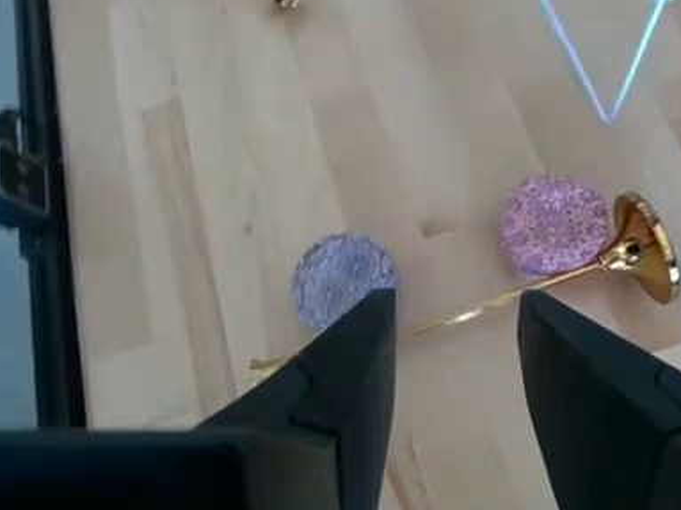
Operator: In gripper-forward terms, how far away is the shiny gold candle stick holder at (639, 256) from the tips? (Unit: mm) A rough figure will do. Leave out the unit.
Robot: 199
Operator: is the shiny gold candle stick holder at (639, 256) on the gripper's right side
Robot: Yes
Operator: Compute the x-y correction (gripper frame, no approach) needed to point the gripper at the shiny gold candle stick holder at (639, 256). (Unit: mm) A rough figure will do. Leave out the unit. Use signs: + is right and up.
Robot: 117, -78
